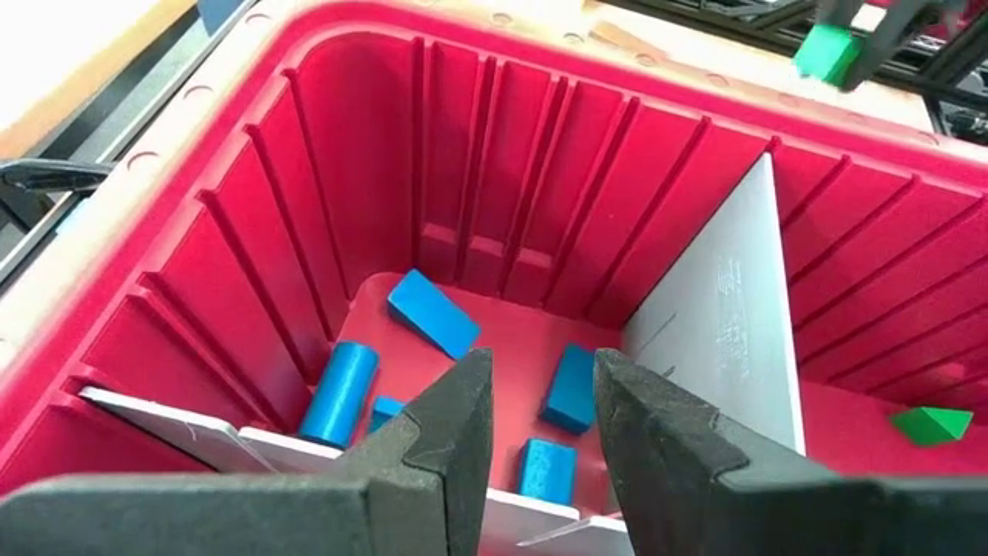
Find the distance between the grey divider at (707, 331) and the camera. 233 millimetres
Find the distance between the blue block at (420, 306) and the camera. 347 millimetres
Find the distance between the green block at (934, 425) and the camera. 352 millimetres
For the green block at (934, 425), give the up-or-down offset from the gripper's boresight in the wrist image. 160 millimetres down
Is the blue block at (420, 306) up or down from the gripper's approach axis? down
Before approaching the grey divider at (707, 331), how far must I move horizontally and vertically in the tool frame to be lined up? 87 millimetres right, 46 millimetres down
